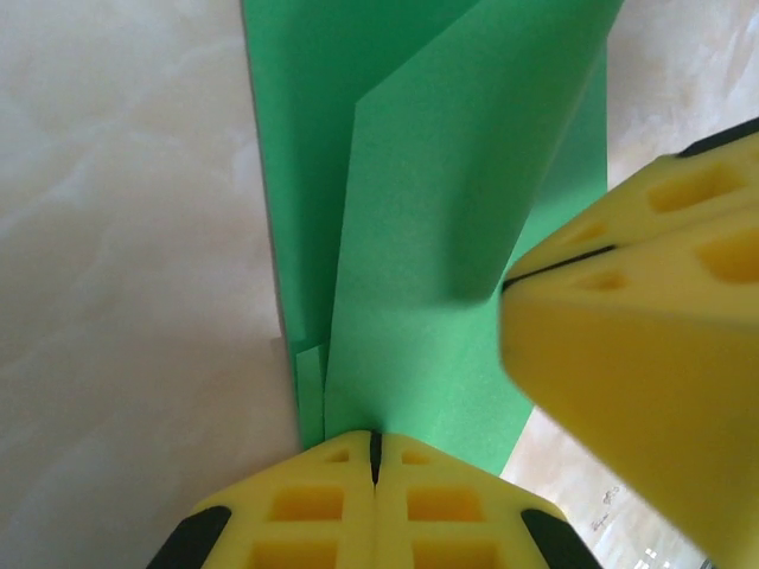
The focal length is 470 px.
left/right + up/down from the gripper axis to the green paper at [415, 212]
Move 0.3 inches to the right and 1.9 inches up.
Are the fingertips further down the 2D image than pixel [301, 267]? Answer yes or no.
Yes.
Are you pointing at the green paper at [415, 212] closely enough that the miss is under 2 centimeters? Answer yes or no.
No.
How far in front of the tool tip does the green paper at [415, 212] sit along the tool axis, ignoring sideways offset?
The green paper at [415, 212] is 0.3 inches ahead.
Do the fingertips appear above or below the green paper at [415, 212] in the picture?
The fingertips appear below the green paper at [415, 212] in the picture.
